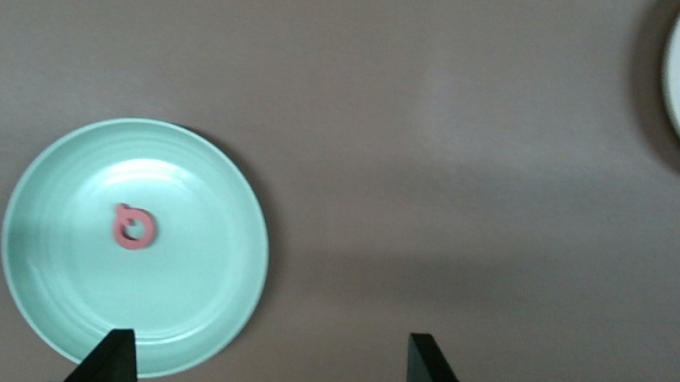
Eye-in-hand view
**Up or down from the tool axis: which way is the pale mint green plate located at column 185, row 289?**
down

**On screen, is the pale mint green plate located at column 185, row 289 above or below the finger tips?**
above

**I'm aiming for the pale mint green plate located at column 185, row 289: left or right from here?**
left

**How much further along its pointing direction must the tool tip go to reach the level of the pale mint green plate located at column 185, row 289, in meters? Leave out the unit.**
0.205

